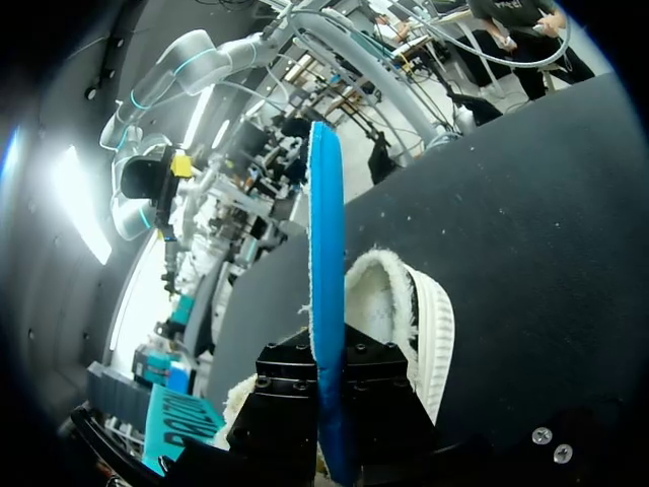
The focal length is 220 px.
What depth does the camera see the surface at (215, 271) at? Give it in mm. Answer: 1299 mm
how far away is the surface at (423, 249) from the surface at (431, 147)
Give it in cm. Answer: 81.5 cm
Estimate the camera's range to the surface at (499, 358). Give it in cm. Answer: 8.4 cm
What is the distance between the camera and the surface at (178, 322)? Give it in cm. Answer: 200.8 cm
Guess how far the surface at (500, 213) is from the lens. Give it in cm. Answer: 12.3 cm
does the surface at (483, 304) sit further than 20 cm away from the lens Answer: no
